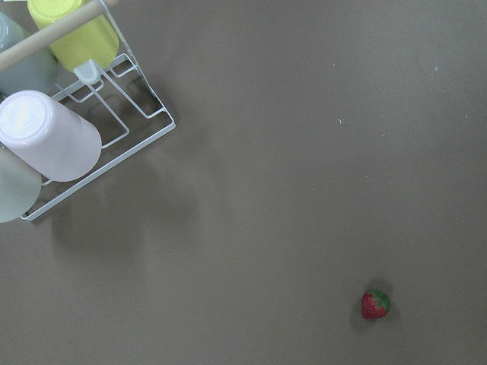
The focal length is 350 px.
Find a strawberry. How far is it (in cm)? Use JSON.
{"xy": [376, 303], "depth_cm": 40.1}
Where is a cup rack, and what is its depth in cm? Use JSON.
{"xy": [154, 123], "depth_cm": 48.5}
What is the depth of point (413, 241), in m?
0.445
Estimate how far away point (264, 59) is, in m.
0.509
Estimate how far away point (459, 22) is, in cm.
52.3
